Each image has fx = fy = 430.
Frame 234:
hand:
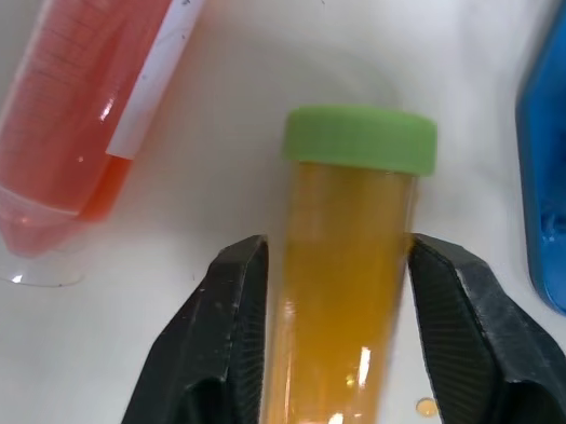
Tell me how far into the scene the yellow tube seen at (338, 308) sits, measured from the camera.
9.6 cm.
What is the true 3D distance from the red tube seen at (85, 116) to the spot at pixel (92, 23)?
1.9 cm.
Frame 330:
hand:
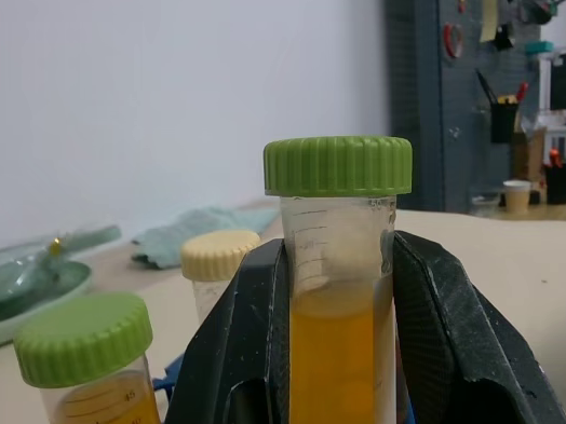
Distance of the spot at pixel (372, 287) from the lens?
9.0 cm.
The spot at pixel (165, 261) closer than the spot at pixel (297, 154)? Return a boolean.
False
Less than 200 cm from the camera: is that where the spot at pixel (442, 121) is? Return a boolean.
True
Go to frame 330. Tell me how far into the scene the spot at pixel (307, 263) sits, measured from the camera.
9.2 cm.
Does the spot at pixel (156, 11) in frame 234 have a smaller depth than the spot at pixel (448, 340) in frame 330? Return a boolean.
False
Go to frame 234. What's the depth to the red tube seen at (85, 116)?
9.1 cm.
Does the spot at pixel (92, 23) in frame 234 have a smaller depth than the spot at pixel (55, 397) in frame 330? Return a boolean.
True
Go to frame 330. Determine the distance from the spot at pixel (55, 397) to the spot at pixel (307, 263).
7.6 cm.
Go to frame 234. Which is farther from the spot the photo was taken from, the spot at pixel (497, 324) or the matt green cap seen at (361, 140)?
The matt green cap seen at (361, 140).
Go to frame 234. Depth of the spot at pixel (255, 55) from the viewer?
10.5 cm.
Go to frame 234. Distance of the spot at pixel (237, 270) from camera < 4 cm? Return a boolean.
False
